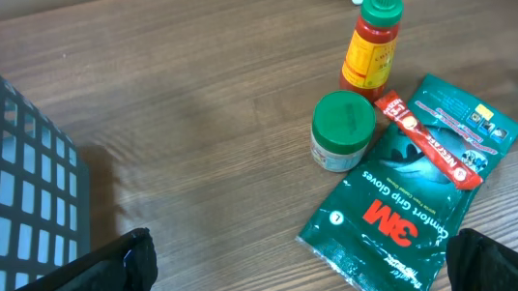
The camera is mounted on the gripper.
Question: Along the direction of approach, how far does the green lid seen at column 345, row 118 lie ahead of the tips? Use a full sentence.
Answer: Along the gripper's pointing direction, the green lid seen at column 345, row 118 lies ahead of the fingertips by 230 millimetres.

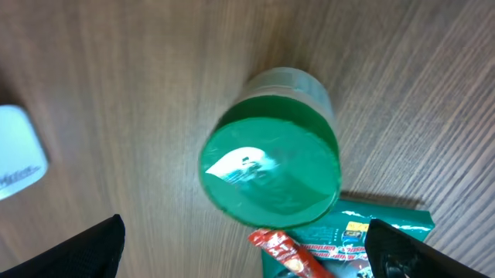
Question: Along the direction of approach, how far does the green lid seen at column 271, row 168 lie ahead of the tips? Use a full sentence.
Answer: Along the gripper's pointing direction, the green lid seen at column 271, row 168 lies ahead of the fingertips by 20 millimetres.

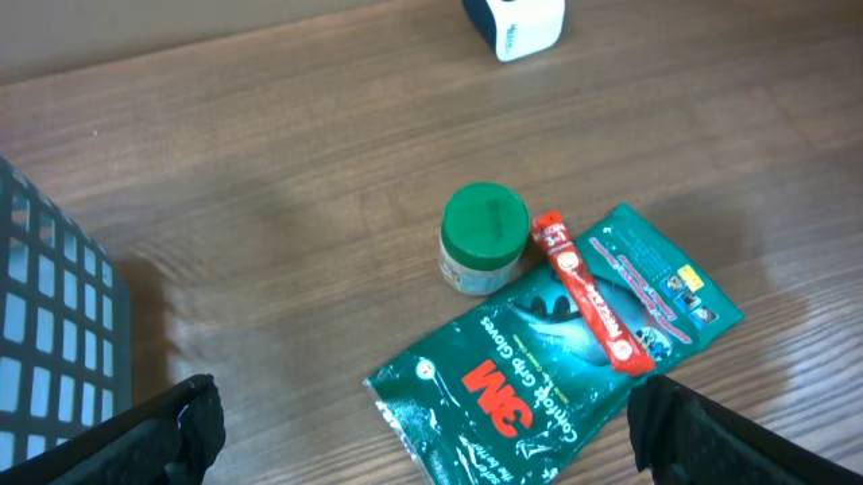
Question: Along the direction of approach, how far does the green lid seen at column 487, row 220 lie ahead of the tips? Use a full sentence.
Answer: Along the gripper's pointing direction, the green lid seen at column 487, row 220 lies ahead of the fingertips by 230 millimetres.

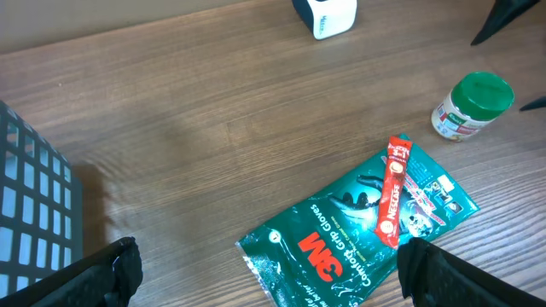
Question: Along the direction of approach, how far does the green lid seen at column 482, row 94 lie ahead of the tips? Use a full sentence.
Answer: Along the gripper's pointing direction, the green lid seen at column 482, row 94 lies ahead of the fingertips by 273 millimetres.

